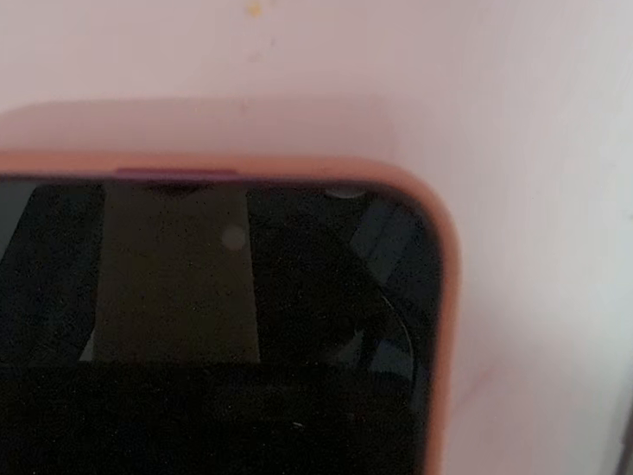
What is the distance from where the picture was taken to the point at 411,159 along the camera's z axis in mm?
93

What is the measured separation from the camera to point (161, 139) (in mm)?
81

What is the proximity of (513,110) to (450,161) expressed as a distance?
0.011 meters

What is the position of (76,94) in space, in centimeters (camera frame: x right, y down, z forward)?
(-3.3, -1.9, 7.6)

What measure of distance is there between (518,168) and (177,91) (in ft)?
0.172

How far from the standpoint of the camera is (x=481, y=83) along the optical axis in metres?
0.093

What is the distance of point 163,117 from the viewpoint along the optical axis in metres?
0.080

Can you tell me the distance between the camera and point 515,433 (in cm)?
11.3

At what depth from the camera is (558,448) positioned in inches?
4.56

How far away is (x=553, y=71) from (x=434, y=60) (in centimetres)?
1.8

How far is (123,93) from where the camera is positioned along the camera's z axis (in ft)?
0.256

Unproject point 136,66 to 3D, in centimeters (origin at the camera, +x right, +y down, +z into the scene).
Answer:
(-2.5, -2.2, 7.8)

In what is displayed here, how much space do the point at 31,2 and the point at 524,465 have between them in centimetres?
10.9

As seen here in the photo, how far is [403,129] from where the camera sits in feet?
0.300

